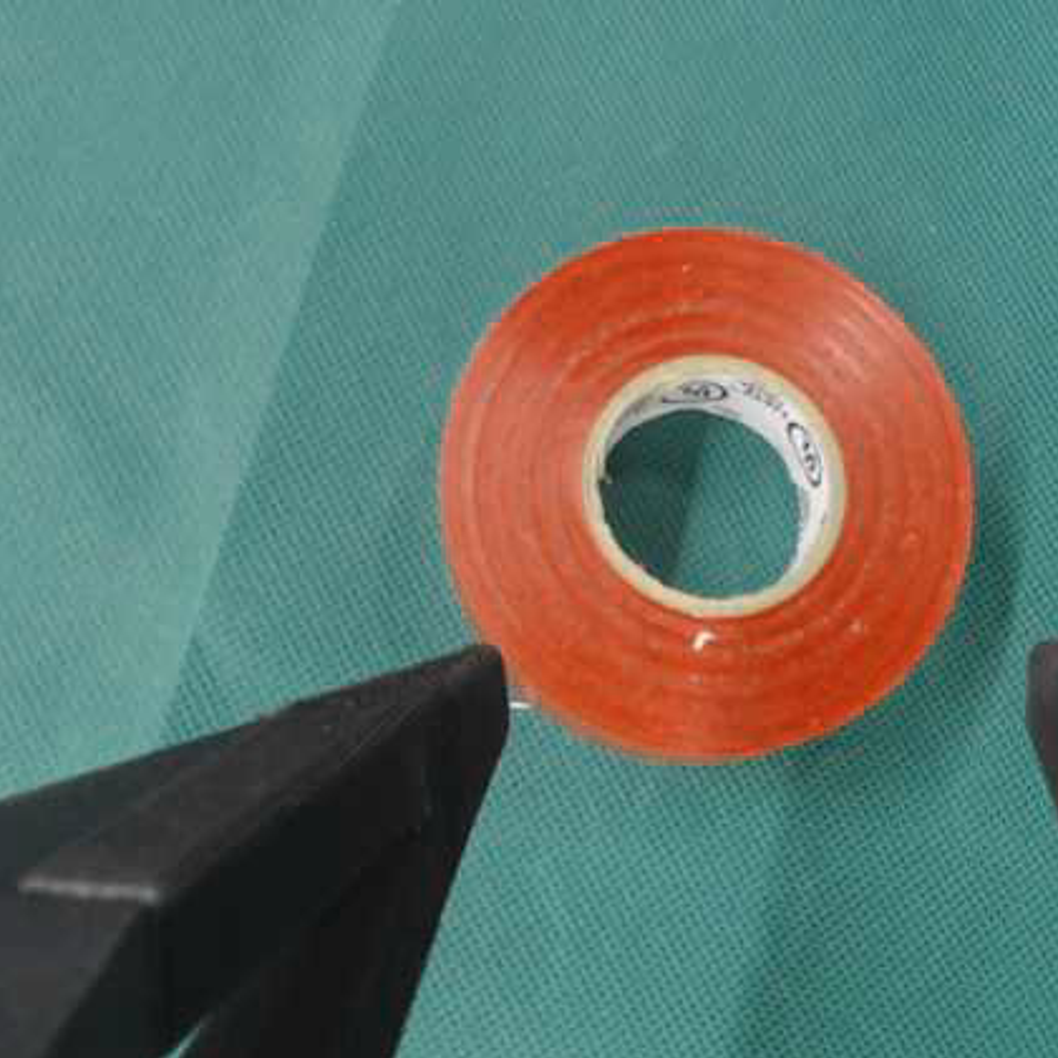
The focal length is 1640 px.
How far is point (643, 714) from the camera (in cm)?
21.7
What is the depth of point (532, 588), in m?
0.22
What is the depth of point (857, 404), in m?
0.23
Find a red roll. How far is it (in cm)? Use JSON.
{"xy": [736, 326], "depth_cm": 22.8}
